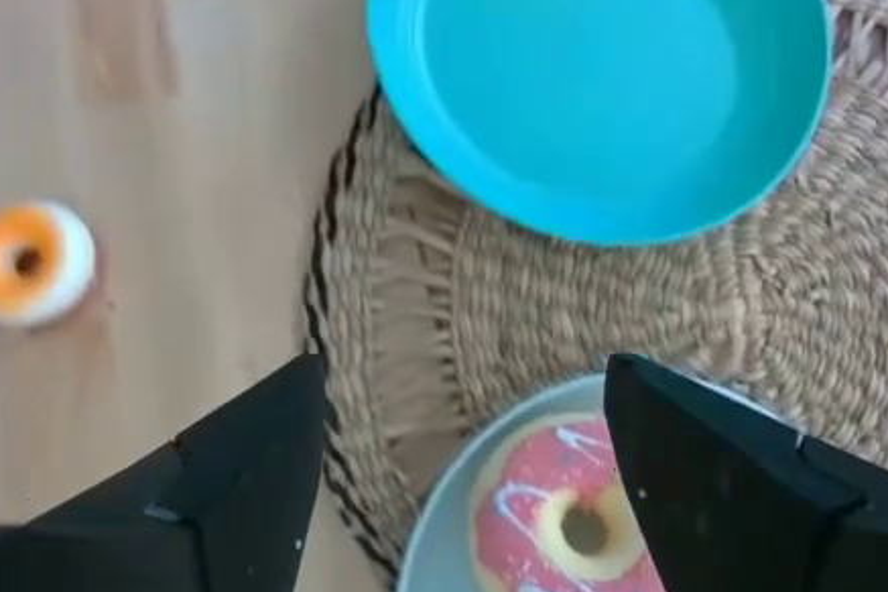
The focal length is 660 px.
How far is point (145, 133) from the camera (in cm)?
28.6
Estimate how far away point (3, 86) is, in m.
0.286
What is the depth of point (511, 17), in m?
0.297
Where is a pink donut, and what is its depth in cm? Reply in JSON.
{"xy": [572, 586], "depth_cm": 21.1}
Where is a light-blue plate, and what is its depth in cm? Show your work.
Position in the image: (604, 43)
Edges: (383, 80), (828, 80)
Apparent size = 828 − 383 = 445 px
True size ≈ 18.8 cm
Distance from the camera = focal length × true size / apparent size = 660 × 18.8 / 445 = 27.9 cm
